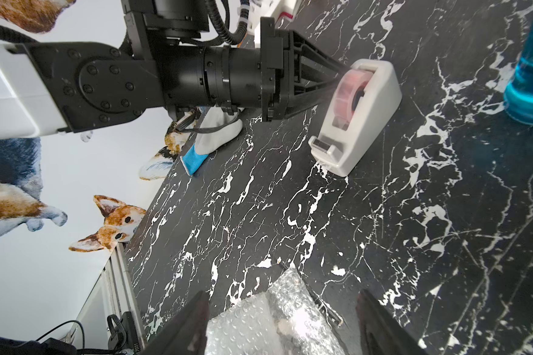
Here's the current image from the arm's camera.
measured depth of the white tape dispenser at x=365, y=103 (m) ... 0.200
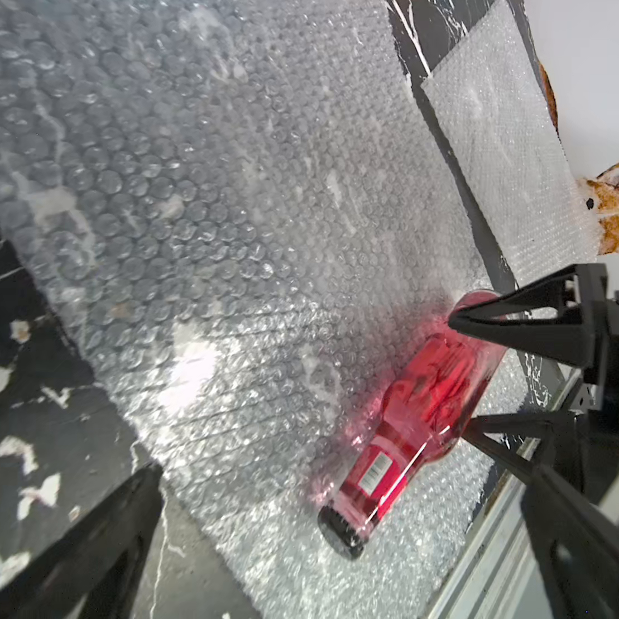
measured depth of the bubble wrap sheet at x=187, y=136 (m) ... 0.196
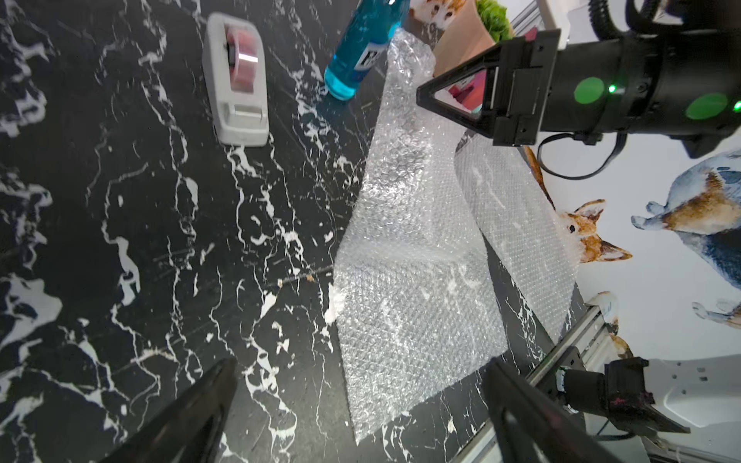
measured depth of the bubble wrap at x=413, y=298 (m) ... 0.361
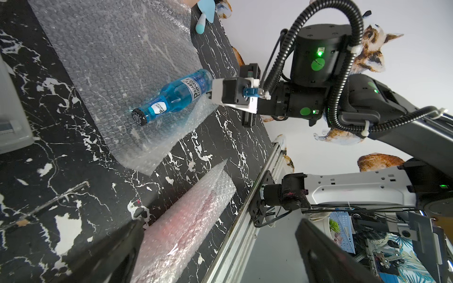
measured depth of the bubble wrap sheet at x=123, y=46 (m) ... 0.295
